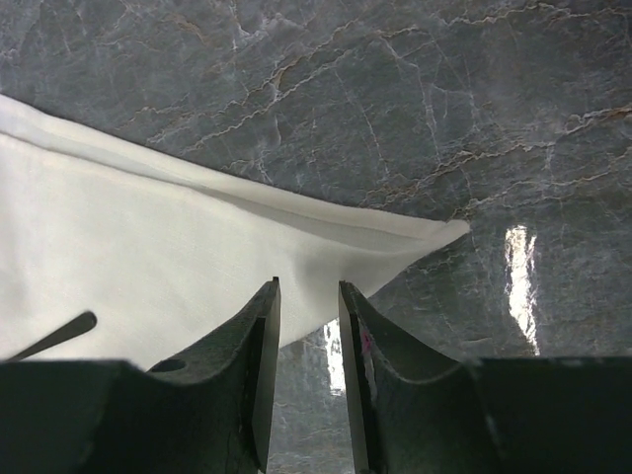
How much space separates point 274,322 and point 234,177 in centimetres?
8.6

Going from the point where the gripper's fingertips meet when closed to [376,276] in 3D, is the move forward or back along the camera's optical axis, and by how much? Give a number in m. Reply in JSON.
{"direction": "forward", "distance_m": 0.022}

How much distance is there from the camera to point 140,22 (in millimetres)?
195

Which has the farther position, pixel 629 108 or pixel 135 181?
pixel 135 181

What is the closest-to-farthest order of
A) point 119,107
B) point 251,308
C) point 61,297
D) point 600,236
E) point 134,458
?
point 134,458 < point 251,308 < point 600,236 < point 119,107 < point 61,297

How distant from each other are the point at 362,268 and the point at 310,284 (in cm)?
2.7

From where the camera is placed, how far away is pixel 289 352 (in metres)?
0.192

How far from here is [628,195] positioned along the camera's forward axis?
0.135m

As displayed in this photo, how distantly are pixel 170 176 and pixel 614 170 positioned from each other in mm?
194

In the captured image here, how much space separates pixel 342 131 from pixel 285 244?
0.058 metres

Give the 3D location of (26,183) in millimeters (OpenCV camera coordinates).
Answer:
(-181, -35, 240)

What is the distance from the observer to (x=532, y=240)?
0.484 ft

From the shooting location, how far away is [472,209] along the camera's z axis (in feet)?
0.504

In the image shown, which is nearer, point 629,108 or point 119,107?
point 629,108

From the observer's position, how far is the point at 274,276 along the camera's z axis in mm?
188

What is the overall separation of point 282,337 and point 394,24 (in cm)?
14.8

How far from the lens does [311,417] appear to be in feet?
0.632

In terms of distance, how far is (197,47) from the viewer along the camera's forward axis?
0.186m

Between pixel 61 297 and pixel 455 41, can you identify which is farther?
pixel 61 297

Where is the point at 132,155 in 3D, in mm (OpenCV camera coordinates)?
(-98, -45, 208)

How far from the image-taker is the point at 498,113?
0.479 ft

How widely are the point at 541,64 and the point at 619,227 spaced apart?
65 mm

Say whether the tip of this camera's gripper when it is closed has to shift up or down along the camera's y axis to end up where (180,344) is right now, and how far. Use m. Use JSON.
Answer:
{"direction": "down", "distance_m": 0.038}

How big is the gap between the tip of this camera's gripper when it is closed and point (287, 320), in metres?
0.046

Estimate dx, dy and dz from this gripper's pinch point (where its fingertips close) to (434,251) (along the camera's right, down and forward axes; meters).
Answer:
(0.052, -0.015, 0.012)

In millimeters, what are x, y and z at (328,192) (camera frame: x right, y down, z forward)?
(6, -21, 173)

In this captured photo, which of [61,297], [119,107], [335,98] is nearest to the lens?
[335,98]
